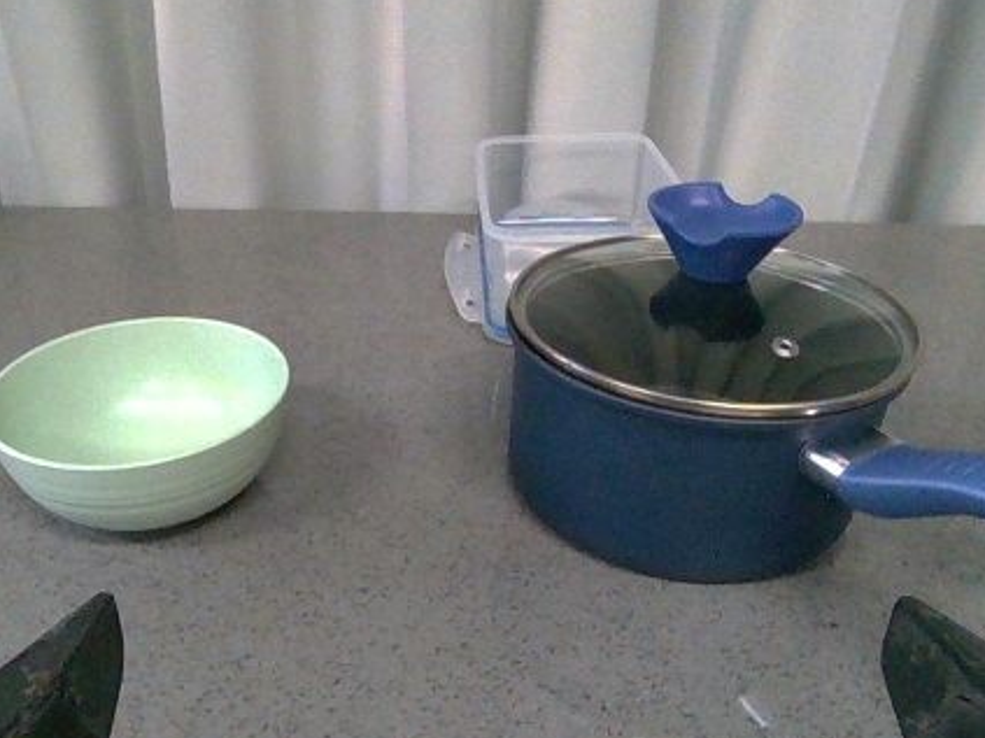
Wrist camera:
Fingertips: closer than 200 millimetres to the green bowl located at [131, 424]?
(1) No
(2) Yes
1

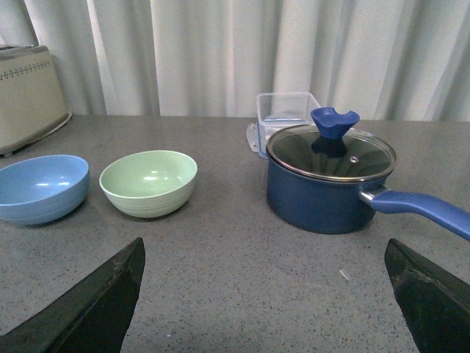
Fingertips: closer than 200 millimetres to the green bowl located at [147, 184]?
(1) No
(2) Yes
1

